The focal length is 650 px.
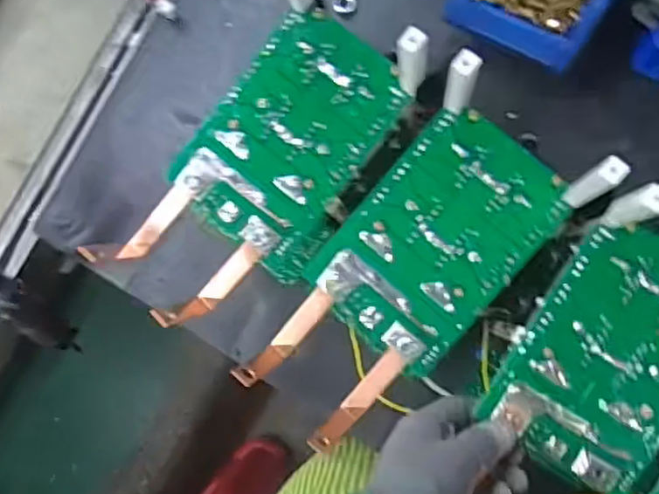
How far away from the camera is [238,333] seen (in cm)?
62.1

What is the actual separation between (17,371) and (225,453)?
0.448m

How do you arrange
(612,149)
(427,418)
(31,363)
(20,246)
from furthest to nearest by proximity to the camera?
(31,363)
(20,246)
(612,149)
(427,418)

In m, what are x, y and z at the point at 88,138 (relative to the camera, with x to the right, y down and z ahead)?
(-0.238, -0.107, 0.645)

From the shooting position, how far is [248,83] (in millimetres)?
481

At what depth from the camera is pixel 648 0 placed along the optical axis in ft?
1.612

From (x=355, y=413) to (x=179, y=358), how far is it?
883 mm

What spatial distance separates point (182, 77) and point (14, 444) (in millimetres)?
1018

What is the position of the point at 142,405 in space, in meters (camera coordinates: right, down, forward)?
(-0.384, 0.326, 1.308)

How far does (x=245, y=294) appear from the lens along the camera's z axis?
625 millimetres

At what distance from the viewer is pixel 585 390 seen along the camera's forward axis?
1.444 ft

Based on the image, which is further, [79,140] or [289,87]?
[79,140]

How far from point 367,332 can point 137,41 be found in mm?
384

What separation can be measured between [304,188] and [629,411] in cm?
26.6

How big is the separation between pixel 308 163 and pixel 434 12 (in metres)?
0.224

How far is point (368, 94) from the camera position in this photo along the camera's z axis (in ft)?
1.544

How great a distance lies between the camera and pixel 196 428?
1304 mm

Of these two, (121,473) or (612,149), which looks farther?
(121,473)

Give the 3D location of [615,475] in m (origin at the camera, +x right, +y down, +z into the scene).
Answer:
(0.189, 0.151, 0.432)

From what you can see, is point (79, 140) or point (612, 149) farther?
point (79, 140)

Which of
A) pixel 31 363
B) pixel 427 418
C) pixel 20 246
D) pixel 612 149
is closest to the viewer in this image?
pixel 427 418

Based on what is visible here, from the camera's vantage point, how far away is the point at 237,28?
0.631 meters

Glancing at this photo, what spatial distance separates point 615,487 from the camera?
43.1 cm
